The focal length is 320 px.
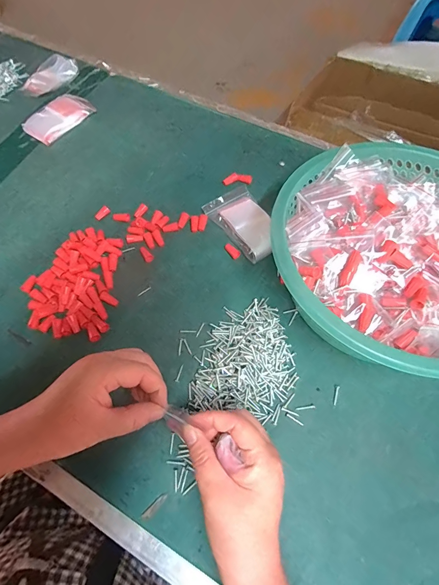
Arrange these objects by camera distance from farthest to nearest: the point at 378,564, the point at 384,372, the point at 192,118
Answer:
the point at 192,118 > the point at 384,372 > the point at 378,564

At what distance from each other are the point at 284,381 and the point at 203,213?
0.827 ft

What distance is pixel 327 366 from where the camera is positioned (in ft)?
1.185

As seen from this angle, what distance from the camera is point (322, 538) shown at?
11.41 inches

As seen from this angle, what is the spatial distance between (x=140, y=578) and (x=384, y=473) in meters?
0.280

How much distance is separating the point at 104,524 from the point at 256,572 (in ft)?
0.500

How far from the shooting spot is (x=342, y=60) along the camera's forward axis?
45.39 inches

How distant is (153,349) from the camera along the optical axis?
36.7cm

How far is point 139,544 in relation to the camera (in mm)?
285

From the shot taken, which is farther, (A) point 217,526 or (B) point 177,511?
(B) point 177,511

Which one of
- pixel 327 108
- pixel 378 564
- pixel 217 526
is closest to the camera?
pixel 217 526

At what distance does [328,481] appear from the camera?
1.019 ft

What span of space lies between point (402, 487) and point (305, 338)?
0.554ft

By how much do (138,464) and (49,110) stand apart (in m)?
0.575

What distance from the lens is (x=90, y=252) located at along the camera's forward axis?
417 millimetres

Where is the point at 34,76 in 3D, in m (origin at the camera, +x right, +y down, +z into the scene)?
(-0.356, -0.418, 0.610)

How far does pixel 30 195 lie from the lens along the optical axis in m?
0.479

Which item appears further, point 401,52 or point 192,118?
point 401,52

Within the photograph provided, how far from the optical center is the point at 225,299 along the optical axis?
1.294ft

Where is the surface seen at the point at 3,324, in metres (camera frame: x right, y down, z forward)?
(-0.262, 0.039, 0.384)

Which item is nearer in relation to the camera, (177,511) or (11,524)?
(177,511)

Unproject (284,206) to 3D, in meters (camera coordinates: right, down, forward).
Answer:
(0.069, -0.091, 0.334)

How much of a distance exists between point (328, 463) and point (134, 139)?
552mm
